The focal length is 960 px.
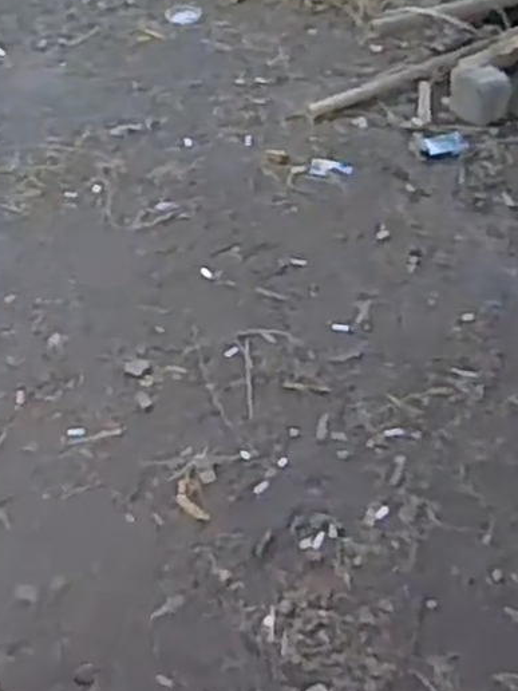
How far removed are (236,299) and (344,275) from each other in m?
0.192

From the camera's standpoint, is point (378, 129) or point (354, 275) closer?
point (354, 275)

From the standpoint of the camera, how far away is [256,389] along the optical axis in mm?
1467

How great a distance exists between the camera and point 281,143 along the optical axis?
1.926m

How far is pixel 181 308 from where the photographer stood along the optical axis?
1565 millimetres

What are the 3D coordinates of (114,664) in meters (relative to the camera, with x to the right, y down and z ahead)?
(-0.172, 0.371, 1.162)

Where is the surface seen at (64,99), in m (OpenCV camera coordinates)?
(-0.416, -0.529, 1.999)

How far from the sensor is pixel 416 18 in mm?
2215

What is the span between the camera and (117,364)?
1.481 metres

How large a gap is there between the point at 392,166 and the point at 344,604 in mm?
942

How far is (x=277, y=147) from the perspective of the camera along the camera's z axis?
6.262 ft

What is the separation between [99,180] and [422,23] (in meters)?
0.894

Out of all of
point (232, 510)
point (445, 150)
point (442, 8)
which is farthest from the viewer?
point (442, 8)

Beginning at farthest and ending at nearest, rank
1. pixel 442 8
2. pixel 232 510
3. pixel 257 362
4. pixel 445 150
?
pixel 442 8, pixel 445 150, pixel 257 362, pixel 232 510

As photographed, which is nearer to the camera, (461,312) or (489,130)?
(461,312)

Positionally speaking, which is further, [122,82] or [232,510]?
[122,82]

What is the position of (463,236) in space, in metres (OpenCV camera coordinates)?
(0.355, -0.196, 1.729)

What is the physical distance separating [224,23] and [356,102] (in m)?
0.469

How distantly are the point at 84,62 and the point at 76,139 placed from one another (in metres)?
0.336

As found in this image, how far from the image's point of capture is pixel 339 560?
4.175 feet

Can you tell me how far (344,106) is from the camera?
2.022m

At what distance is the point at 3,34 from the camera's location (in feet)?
7.298

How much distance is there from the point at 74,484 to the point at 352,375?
0.450 m
